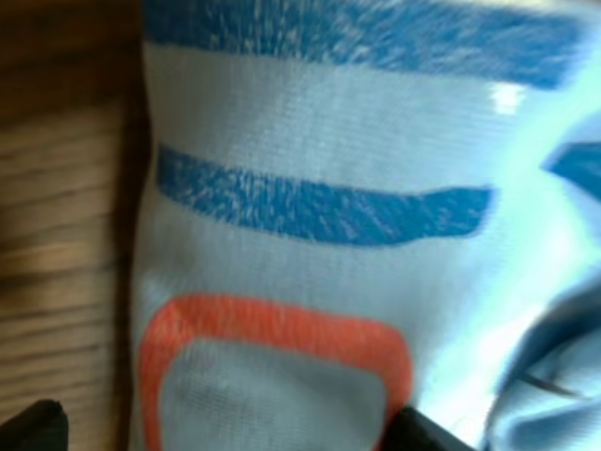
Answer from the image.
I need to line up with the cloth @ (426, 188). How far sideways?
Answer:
28 mm right.
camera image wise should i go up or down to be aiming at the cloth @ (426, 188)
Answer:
Up, in its own frame.
